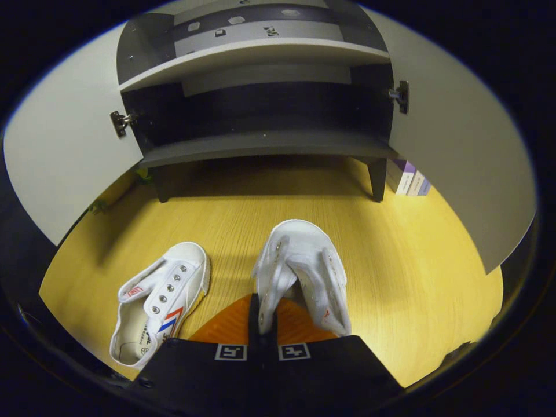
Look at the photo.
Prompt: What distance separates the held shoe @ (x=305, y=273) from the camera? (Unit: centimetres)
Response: 12.9 cm.

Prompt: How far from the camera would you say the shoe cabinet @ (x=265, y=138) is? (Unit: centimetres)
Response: 29.0 cm.

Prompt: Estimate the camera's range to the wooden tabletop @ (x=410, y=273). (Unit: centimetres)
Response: 21.2 cm.

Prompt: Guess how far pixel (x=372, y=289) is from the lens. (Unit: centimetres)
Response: 20.5 cm.

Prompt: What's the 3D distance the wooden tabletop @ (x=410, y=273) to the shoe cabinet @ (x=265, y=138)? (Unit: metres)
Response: 0.340 m.

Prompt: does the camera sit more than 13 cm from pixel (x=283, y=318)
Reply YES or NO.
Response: NO.

